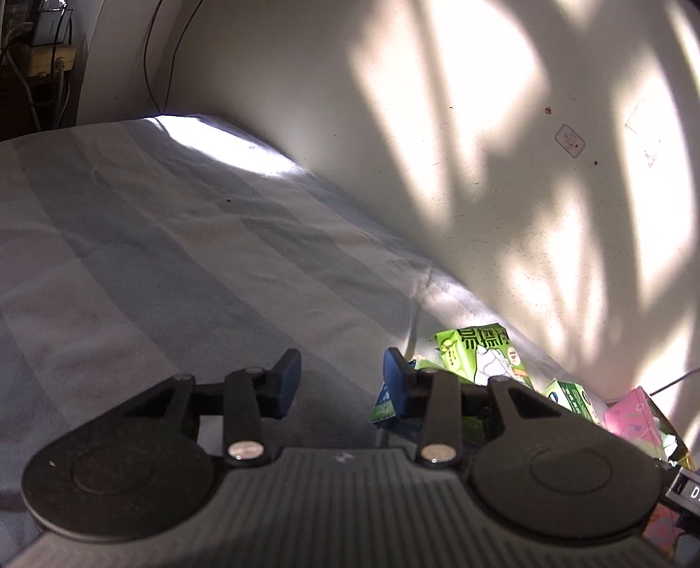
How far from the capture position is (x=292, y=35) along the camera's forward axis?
319 mm

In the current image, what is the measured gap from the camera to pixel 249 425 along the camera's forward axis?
0.228ft

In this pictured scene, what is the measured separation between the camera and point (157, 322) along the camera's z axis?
0.487 ft

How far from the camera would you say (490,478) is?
1.96 inches

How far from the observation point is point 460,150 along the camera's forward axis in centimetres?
31.9

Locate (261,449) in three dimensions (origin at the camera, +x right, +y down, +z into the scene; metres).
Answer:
(-0.017, 0.036, 0.062)

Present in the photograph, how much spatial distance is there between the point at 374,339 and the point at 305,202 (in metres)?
0.17

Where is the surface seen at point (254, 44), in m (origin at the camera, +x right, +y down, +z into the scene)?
(-0.115, -0.313, 0.339)

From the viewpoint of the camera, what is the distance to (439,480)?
0.05 meters

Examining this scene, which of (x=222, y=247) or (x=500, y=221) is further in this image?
(x=500, y=221)

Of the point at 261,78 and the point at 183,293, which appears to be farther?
the point at 261,78

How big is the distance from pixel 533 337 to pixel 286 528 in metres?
0.43

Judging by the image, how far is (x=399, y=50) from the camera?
29.1cm

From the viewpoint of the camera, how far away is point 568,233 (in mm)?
305

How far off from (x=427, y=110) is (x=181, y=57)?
0.39 m

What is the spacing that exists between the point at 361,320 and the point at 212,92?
1.301 feet

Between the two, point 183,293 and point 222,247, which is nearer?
point 183,293

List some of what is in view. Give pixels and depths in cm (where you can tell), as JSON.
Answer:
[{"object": "pink box", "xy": [635, 415]}, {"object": "green medicine box", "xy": [573, 400], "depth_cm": 24.3}, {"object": "striped bedsheet", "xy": [153, 262], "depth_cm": 17.3}, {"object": "green shoe-wipe pack", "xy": [481, 354], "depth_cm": 22.4}]
